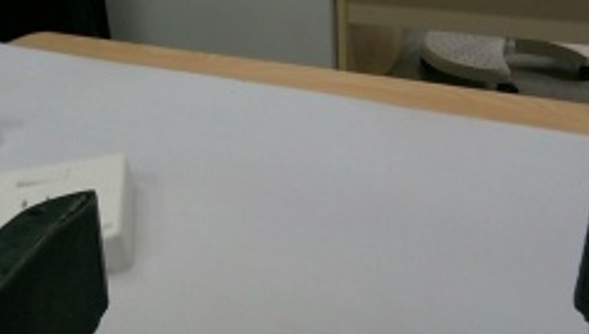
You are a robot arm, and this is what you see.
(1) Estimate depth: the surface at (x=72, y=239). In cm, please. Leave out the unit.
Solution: 8.2
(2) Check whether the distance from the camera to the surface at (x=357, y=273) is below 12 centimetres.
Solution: No
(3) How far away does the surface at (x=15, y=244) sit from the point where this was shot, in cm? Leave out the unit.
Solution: 7.3
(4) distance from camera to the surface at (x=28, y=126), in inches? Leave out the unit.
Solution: 17.1
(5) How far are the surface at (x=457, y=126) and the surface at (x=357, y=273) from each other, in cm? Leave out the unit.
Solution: 17.4
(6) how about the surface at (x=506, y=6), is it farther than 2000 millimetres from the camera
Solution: No
